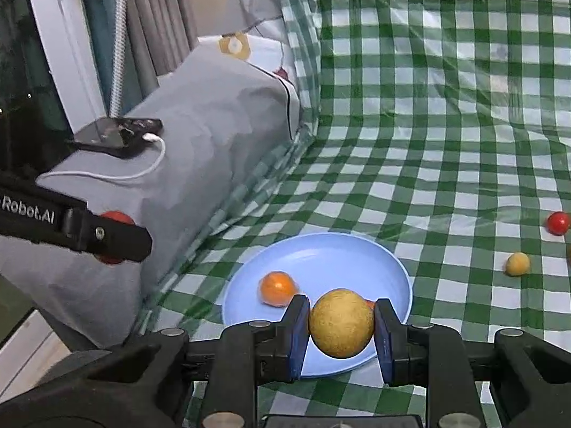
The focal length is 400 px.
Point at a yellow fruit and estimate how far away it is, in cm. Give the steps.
Position in the image: (341, 323)
Endpoints: (341, 288), (341, 359)
Apparent size = 359 - 288 = 71 px
Physical size ≈ 2.4 cm
Distance from the camera = focal length * physical size / apparent size = 400 * 2.4 / 71 = 13.5 cm
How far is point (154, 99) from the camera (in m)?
0.555
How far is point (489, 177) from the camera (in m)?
0.573
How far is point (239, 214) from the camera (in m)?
0.552
